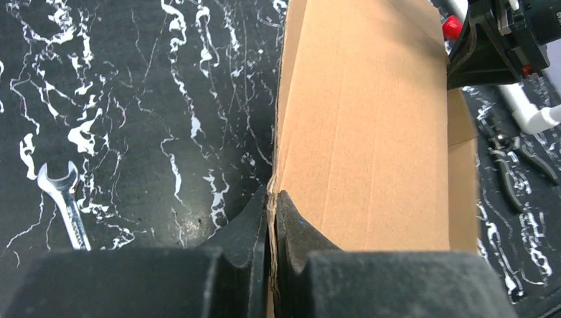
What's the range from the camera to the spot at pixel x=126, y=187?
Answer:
34.1 cm
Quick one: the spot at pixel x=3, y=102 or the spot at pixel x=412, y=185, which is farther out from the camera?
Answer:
The spot at pixel x=3, y=102
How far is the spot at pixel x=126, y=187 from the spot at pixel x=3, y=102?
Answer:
16.4 cm
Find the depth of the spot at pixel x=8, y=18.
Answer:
36.6 cm
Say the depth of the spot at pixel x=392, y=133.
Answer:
25.0 cm
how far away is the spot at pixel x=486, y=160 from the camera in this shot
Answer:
50.7 cm
